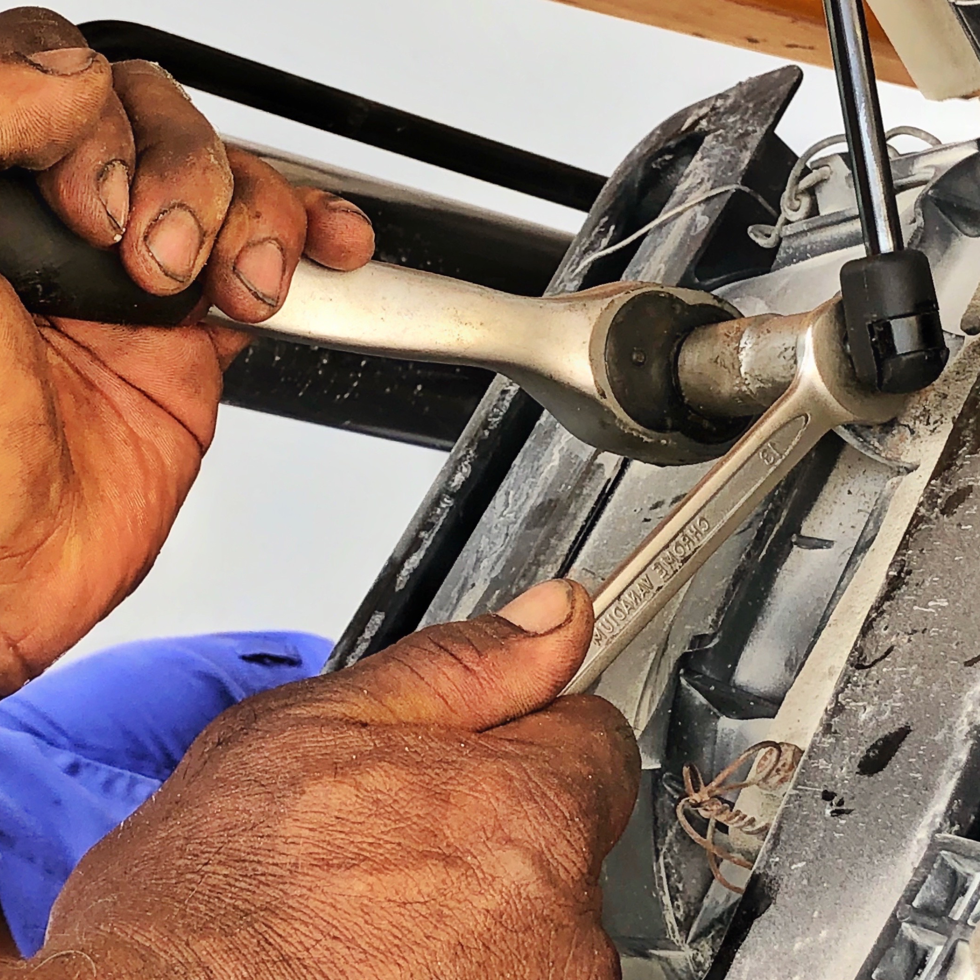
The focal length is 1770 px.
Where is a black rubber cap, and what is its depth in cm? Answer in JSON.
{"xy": [894, 321], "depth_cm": 35.0}
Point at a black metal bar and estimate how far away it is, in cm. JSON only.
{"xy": [573, 271], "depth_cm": 48.2}
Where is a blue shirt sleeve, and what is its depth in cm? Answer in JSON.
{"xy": [92, 750], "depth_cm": 60.9}
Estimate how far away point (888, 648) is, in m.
0.346
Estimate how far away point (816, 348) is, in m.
0.363
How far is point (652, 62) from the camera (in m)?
0.743
